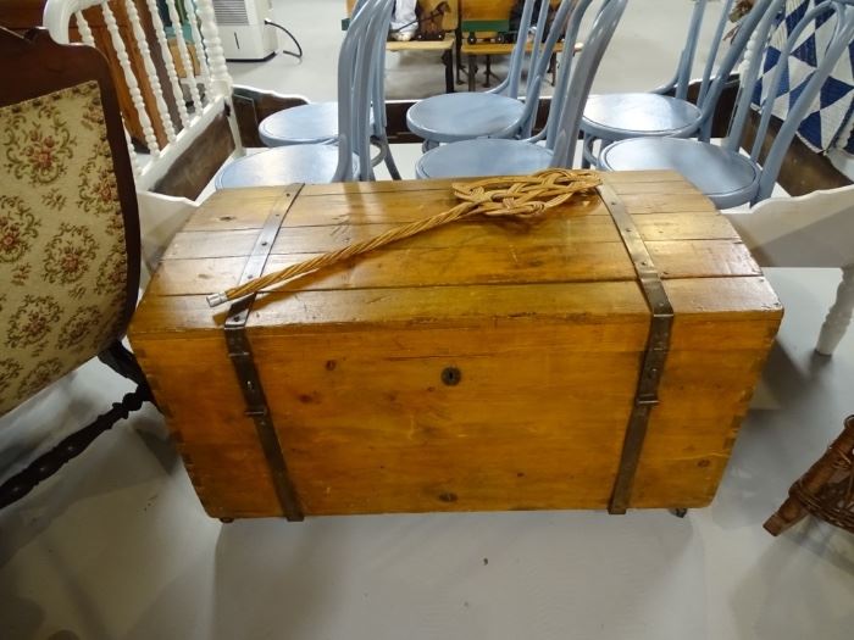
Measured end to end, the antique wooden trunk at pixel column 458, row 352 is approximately 1.01 m.
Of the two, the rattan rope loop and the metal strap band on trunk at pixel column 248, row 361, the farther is the rattan rope loop.
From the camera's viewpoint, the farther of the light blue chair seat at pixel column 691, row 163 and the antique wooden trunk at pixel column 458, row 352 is the light blue chair seat.
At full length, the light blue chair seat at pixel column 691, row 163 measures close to 0.35 m.
